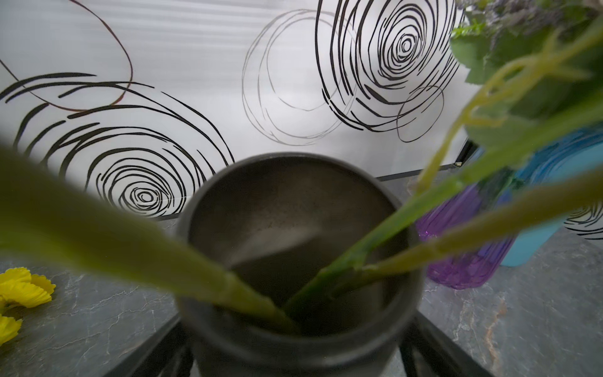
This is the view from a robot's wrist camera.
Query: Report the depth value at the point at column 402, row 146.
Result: 495 millimetres
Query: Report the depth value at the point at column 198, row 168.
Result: 360 millimetres
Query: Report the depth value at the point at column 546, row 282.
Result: 306 millimetres
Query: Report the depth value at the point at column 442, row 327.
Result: 248 millimetres
